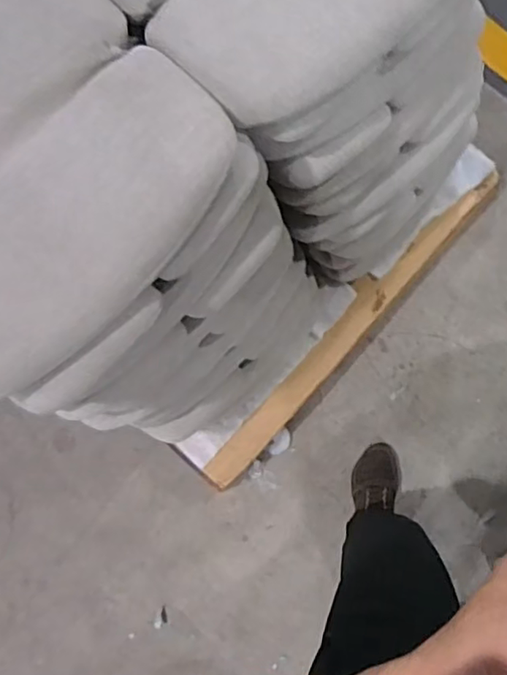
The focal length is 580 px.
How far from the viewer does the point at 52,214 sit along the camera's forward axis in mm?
699

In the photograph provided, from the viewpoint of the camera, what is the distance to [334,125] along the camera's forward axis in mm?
802

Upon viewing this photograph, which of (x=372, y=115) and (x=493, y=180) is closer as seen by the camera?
(x=372, y=115)

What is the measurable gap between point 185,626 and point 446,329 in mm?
919

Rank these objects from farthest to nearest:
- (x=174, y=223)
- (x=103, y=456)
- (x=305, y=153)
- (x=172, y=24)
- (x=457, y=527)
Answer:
(x=103, y=456)
(x=457, y=527)
(x=305, y=153)
(x=172, y=24)
(x=174, y=223)

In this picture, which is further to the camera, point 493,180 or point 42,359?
point 493,180

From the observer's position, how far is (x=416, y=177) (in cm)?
106.7

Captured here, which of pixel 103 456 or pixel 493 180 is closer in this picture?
pixel 493 180

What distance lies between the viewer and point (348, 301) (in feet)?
4.309

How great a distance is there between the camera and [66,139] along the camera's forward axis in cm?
72.0

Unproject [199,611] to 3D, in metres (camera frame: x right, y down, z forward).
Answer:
(-0.105, 0.628, 1.317)

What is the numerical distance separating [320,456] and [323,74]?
34.71 inches

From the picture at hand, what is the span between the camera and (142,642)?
1.324 m

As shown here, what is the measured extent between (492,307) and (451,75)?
24.78 inches

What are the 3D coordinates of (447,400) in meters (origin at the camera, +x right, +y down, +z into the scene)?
(0.478, 0.159, 1.317)

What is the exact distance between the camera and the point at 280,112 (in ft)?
2.272

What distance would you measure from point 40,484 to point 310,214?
990mm

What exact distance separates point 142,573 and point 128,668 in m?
0.198

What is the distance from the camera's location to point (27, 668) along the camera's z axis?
1.365 m

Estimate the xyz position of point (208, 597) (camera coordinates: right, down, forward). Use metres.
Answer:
(-0.084, 0.598, 1.322)

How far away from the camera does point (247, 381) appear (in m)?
1.201

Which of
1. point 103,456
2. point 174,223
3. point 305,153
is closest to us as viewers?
point 174,223

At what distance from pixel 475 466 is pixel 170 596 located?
30.00 inches
